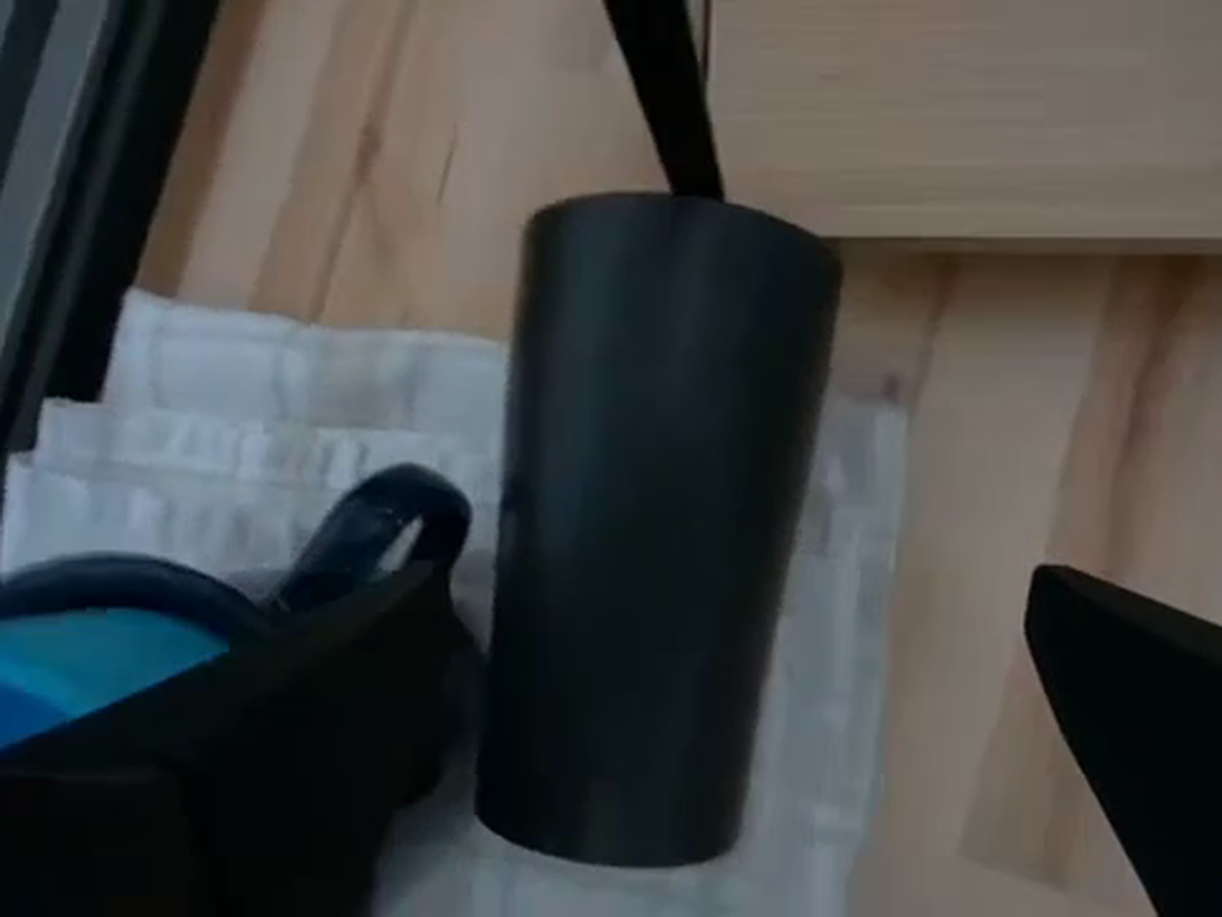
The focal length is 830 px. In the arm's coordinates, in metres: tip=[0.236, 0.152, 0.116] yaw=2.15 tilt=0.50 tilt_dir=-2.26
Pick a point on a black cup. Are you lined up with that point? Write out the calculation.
Black cup: at (655, 533)
Going straight down, the gripper lands at: (786, 592)
Gap right in the picture ≈ -0.026 m
Gap up in the picture ≈ 0.013 m
Picture right, in the arm's axes = (cos(yaw), sin(yaw)) = (cos(2.15), sin(2.15)) = (-0.547, 0.837)
Picture up, in the arm's axes = (-sin(yaw), cos(yaw)) = (-0.837, -0.547)
Move = gap right * picture right + gap up * picture up = -0.026 * (-0.547, 0.837) + 0.013 * (-0.837, -0.547) = (0.003, -0.029) m
Goal = tip + move = (0.236, 0.152) + (0.003, -0.029) = (0.239, 0.123) m
Length of the move = sqrt(0.003^2 + (-0.029)^2) = 0.029 m
Lined up (within 0.02 m)? 0.029 >= 0.02, so no
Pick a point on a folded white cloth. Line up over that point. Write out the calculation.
Folded white cloth: at (245, 419)
Going straight down, the gripper lands at: (786, 592)
Gap right in the picture ≈ -0.162 m
Gap up in the picture ≈ 0.051 m
Picture right, in the arm's axes = (cos(yaw), sin(yaw)) = (cos(2.15), sin(2.15)) = (-0.547, 0.837)
Picture up, in the arm's axes = (-sin(yaw), cos(yaw)) = (-0.837, -0.547)
Move = gap right * picture right + gap up * picture up = -0.162 * (-0.547, 0.837) + 0.051 * (-0.837, -0.547) = (0.046, -0.163) m
Goal = tip + move = (0.236, 0.152) + (0.046, -0.163) = (0.282, -0.011) m
Length of the move = sqrt(0.046^2 + (-0.163)^2) = 0.169 m
Lined up before the move (within 0.02 m)? 0.169 >= 0.02, so no
